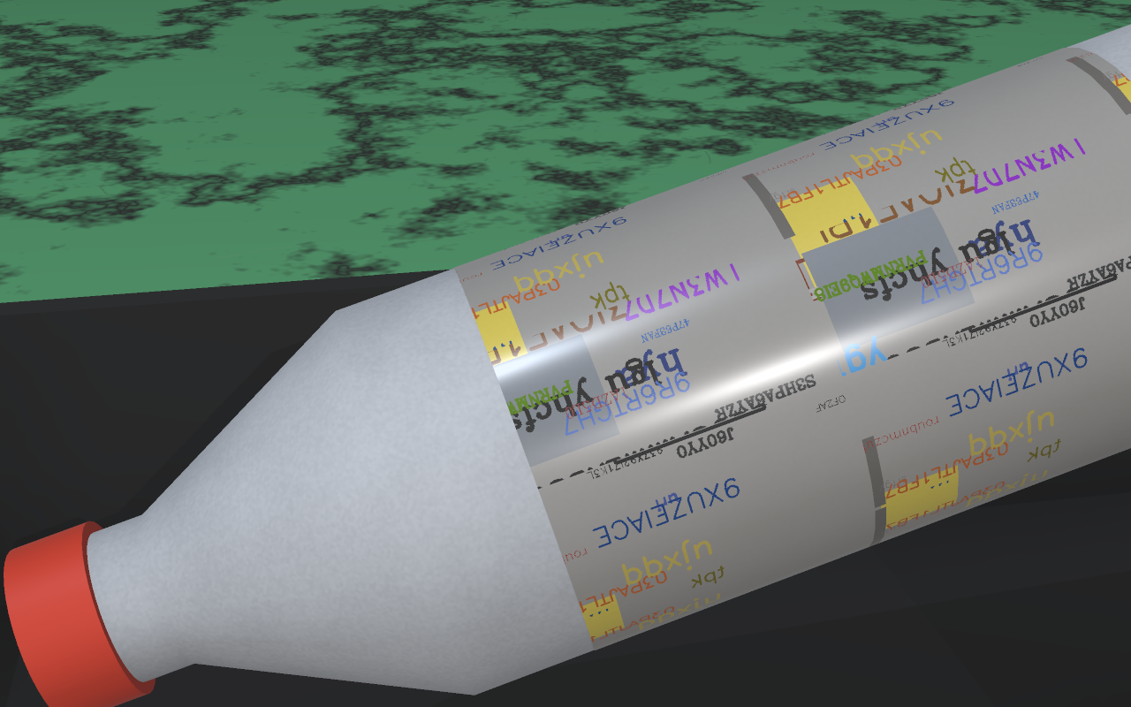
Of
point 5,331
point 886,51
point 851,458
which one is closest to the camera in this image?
point 851,458

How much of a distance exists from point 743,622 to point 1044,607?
6.9 cm

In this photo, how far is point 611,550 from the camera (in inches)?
9.64

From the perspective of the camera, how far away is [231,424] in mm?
265

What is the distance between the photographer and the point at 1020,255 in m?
0.246

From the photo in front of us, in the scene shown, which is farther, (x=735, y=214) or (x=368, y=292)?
(x=368, y=292)

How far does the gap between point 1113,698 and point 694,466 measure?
14.6cm

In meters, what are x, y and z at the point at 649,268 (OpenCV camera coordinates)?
(0.013, -0.013, 0.250)

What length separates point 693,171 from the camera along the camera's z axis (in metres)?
0.717

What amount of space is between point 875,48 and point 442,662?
75.5 cm

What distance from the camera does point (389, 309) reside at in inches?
10.16

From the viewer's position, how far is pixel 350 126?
80.3 centimetres

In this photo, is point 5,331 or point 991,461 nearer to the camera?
point 991,461

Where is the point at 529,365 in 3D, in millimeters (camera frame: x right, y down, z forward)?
(-5, 2, 244)

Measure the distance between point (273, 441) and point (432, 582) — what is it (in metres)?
0.034

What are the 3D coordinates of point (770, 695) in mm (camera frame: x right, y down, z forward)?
(43, 72, 344)

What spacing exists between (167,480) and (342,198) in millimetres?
327

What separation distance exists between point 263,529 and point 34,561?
0.041 metres

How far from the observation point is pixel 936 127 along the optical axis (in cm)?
25.9

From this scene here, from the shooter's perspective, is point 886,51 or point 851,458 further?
point 886,51

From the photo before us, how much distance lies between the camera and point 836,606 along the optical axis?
37.6cm

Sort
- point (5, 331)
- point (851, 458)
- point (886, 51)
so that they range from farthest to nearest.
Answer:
point (886, 51) > point (5, 331) > point (851, 458)

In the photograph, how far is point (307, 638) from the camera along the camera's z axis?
0.253 m
